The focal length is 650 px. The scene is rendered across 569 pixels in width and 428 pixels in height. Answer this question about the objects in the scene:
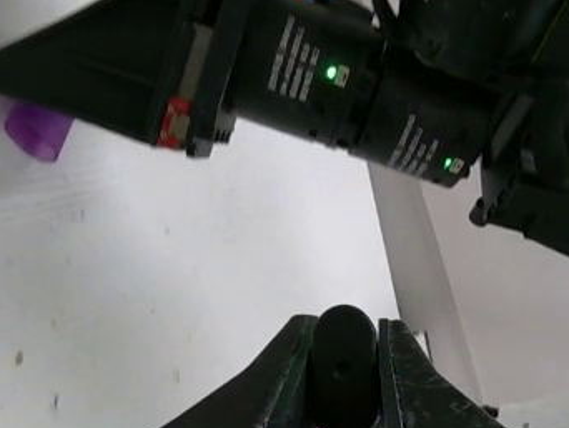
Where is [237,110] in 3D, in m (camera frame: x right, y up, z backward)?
(-0.019, 0.042, -0.277)

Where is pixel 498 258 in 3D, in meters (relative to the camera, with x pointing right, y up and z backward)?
(0.291, -0.061, -0.857)

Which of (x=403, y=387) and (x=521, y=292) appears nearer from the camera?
(x=403, y=387)

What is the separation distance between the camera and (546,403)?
19.46 inches

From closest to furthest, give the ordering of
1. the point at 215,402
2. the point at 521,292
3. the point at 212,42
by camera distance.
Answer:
the point at 215,402 → the point at 212,42 → the point at 521,292

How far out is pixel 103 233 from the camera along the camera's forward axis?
34.5 centimetres

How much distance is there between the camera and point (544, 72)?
24.1 centimetres

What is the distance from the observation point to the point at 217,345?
1.366 feet

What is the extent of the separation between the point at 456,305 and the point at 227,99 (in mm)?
694

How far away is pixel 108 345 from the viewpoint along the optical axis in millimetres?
330

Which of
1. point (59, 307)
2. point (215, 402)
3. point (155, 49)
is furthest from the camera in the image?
point (59, 307)

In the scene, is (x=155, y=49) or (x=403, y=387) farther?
(x=155, y=49)

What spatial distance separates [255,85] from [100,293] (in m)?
0.14

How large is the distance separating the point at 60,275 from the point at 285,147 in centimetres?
29.8

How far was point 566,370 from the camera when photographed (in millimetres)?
860

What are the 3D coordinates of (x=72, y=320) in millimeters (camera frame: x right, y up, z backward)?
(-97, -50, -312)

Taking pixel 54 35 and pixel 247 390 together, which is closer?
pixel 247 390

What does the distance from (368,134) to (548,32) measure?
0.08 m

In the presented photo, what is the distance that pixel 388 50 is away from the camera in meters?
0.26

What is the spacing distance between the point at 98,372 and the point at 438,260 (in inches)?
24.87

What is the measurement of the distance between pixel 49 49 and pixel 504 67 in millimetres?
180

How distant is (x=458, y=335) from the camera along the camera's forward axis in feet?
2.91

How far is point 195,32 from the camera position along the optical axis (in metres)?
0.26
